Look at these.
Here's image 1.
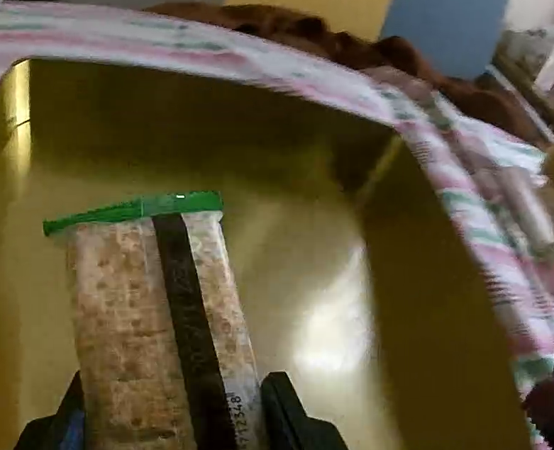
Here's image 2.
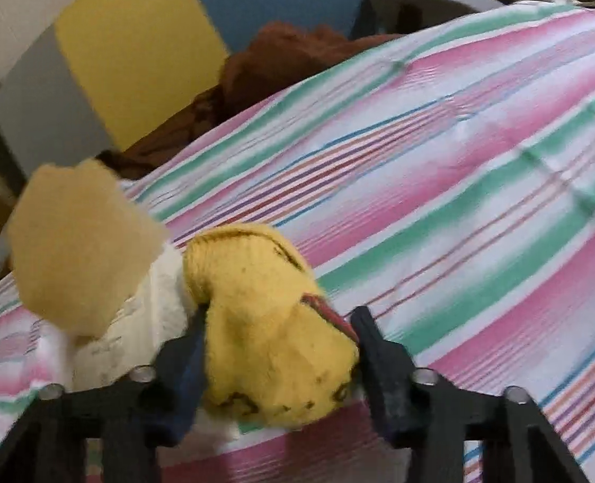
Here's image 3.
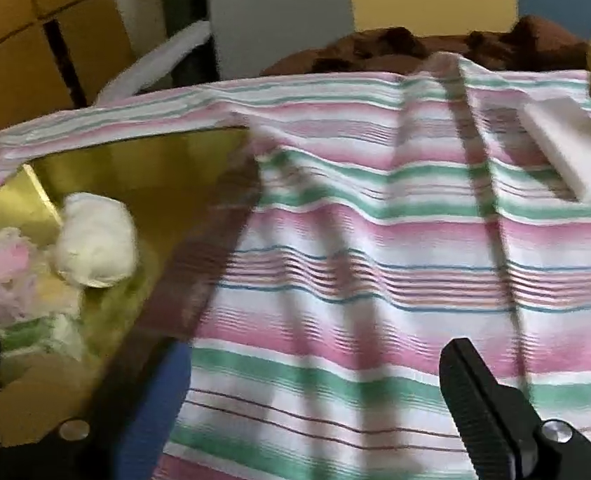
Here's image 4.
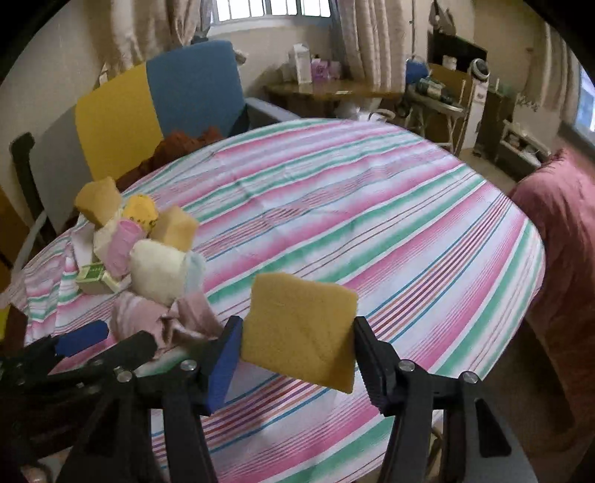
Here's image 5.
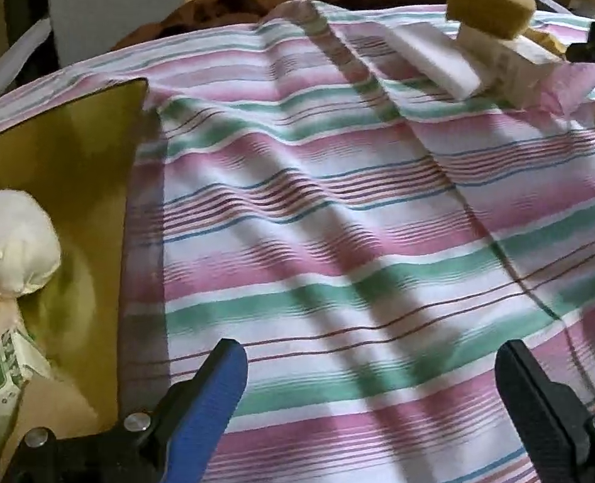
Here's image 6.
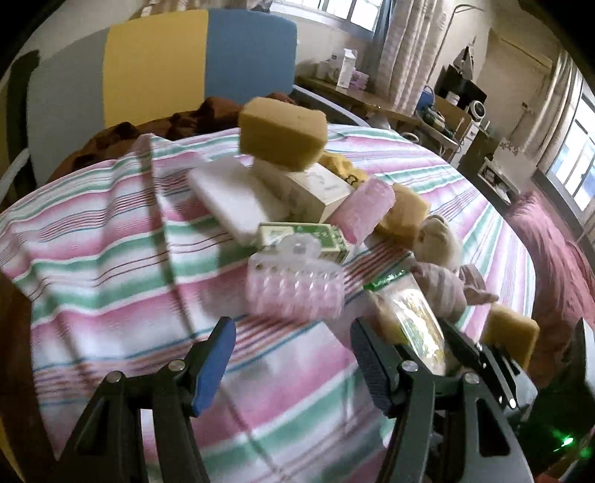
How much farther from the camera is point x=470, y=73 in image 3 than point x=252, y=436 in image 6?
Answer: 28.0 centimeters.
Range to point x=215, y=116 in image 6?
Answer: ~49.4 centimeters.
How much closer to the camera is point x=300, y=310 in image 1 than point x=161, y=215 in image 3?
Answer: 10.4 centimeters.
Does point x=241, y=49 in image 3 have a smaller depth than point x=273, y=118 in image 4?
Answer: No.
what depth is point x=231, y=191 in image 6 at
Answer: ~19.9 centimeters.
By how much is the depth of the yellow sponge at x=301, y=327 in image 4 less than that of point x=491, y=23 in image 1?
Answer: 91.3 centimeters.
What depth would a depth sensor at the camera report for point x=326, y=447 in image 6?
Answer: ~10.6 centimeters.
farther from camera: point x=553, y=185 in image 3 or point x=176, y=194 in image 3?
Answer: Point x=176, y=194 in image 3.
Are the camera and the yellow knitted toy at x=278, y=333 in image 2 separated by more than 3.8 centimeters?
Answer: Yes.
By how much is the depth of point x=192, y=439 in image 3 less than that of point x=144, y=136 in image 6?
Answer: 9.2 centimeters.
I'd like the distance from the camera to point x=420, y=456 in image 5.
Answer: ~13.2 centimeters.
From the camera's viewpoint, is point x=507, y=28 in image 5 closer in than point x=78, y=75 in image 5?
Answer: Yes.
